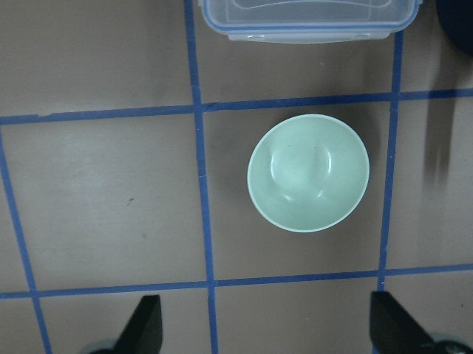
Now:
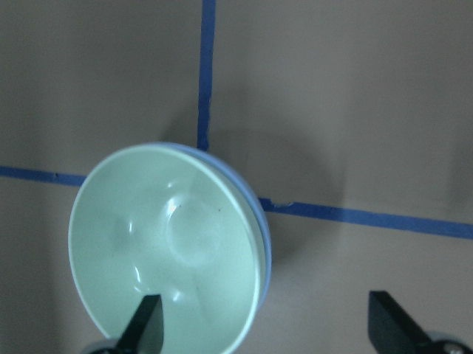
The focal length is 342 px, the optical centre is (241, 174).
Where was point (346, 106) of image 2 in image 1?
[64, 52]
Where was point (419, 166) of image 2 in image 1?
[110, 81]
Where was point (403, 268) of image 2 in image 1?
[119, 139]
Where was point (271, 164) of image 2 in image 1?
[32, 92]
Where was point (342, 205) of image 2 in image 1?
[78, 110]
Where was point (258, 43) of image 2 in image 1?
[4, 20]
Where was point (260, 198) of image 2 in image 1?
[31, 115]
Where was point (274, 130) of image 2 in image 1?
[28, 72]
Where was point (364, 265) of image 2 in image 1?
[100, 143]
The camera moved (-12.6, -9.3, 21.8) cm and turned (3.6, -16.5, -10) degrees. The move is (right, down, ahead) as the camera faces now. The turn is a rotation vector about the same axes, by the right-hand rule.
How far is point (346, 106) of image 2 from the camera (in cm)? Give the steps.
Match in image 1: (64, 52)
Lens distortion: small
With the camera's turn undone = (64, 52) rotated by (-3.6, 16.5, 10) degrees = (196, 68)
Shift in x = 196 - 346 = -150 px
Pixels from centre = 196 - 241 = -45 px
Depth = (focal length * move right - pixels from centre * move ahead) / shift = (342 * (-12.6) - (-45) * 21.8) / (-150) = (-4309.2 - (-981)) / (-150) = -3328.2 / (-150) = 22.2 cm
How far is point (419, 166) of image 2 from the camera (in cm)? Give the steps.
Match in image 1: (110, 81)
Lens distortion: small
With the camera's turn undone = (110, 81) rotated by (-3.6, 16.5, 10) degrees = (230, 97)
Shift in x = 230 - 419 = -189 px
Pixels from centre = 230 - 241 = -11 px
Depth = (focal length * move right - pixels from centre * move ahead) / shift = (342 * (-12.6) - (-11) * 21.8) / (-189) = (-4309.2 - (-239.8)) / (-189) = -4069.4 / (-189) = 21.5 cm
